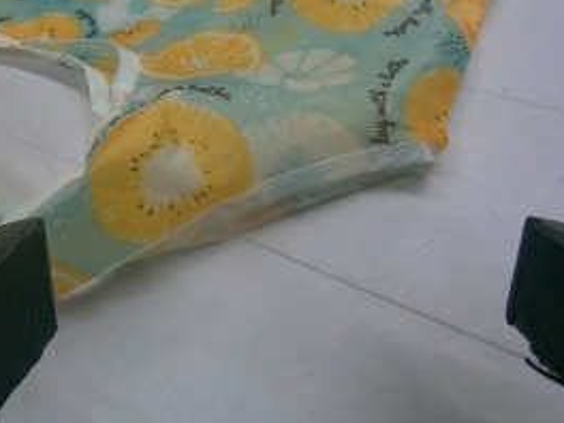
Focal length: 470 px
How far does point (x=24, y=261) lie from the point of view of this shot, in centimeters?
~7.5 cm
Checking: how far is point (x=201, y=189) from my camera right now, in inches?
~5.2 in
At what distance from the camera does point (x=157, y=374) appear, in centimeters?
~12.8 cm
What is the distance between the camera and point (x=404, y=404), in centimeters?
~12.1 cm
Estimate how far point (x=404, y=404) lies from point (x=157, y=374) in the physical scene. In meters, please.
~0.066 m
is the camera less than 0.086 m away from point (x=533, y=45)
no
